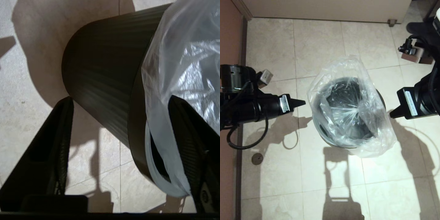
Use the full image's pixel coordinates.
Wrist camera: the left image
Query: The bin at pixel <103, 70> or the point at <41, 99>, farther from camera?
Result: The point at <41, 99>
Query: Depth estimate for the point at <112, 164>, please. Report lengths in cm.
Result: 57.6 cm
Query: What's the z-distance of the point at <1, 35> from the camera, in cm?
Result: 33.3 cm
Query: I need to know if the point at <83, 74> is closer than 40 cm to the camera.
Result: Yes
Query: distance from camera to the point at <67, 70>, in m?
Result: 0.374 m
